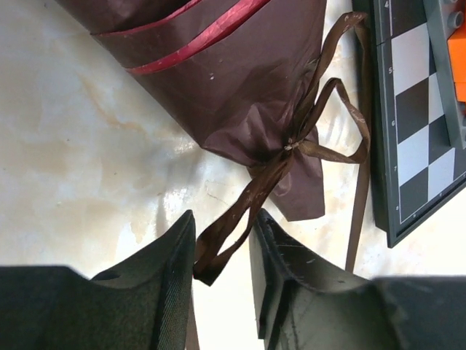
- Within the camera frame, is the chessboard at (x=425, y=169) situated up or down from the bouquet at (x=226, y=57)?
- down
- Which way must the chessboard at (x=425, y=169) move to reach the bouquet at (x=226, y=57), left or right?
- left
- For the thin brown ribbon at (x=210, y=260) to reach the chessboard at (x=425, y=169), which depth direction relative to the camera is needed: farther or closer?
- farther
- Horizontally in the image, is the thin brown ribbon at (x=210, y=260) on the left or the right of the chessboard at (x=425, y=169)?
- left
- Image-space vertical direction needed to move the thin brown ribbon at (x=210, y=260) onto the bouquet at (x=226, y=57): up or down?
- up
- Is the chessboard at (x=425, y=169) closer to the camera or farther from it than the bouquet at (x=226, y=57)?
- farther
